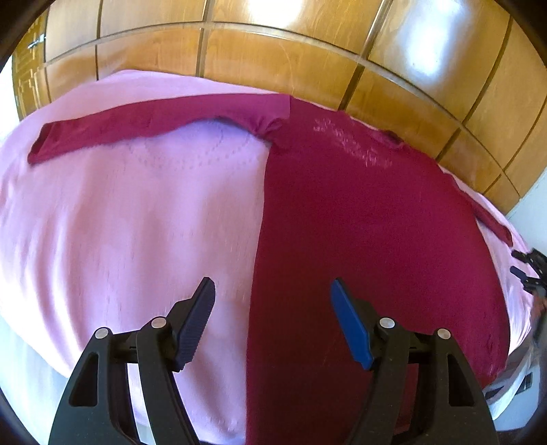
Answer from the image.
How far is the wooden panelled wardrobe at (274, 51) away from the pink bedspread at (137, 212) in mm?
468 mm
How far is the spot at pixel (199, 266) away from the spot at pixel (160, 96) in mm?
332 mm
How far is the spot at pixel (181, 329) away from the spot at pixel (345, 157) in mm?
268 mm
How far is the spot at pixel (342, 269) away from the spot at pixel (124, 248) in mm?
169 mm
Looking at this photo, what's the depth of the pink bedspread at (137, 212) in mm?
147 mm
For the wooden panelled wardrobe at (274, 51) and the spot at pixel (160, 96), which is farther from the camera?
The wooden panelled wardrobe at (274, 51)
